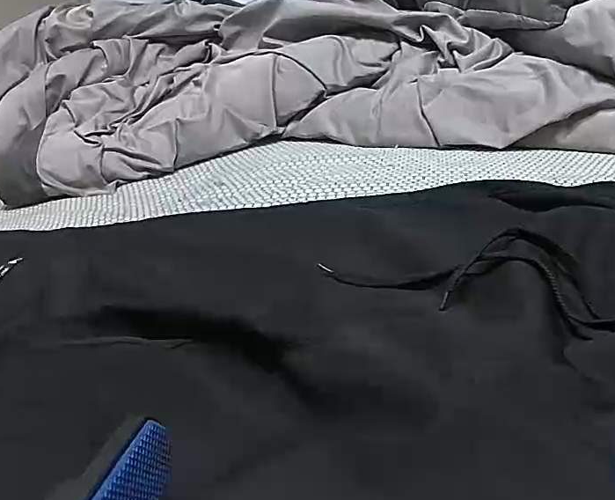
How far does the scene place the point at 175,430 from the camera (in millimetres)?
236

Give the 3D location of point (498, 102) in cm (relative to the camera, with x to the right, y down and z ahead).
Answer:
(24.2, -19.3, 64.9)

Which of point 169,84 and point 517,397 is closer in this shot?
point 517,397

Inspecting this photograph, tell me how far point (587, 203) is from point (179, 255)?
33.1 cm

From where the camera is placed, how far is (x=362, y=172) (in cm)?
62.0

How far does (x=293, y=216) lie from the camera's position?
0.474m

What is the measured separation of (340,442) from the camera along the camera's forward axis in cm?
21.3

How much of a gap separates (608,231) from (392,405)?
0.762 feet

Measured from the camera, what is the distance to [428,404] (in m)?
0.216

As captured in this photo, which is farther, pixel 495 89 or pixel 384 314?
pixel 495 89

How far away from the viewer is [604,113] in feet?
1.929

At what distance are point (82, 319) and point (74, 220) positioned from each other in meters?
0.321

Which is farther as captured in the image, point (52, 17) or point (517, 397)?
point (52, 17)

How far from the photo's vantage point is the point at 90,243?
1.681 feet

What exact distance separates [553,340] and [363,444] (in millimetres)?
114

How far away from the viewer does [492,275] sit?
29.7 centimetres

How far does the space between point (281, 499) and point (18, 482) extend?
137 mm

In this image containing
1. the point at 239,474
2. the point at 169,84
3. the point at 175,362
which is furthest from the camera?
the point at 169,84

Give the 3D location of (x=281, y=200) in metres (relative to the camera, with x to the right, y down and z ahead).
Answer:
(-0.028, -0.053, 0.583)

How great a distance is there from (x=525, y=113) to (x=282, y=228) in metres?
0.379

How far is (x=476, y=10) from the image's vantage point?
747 millimetres

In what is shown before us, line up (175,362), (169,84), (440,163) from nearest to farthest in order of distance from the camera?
(175,362) < (440,163) < (169,84)

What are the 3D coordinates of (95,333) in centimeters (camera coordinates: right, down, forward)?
(-13.8, 5.2, 32.8)
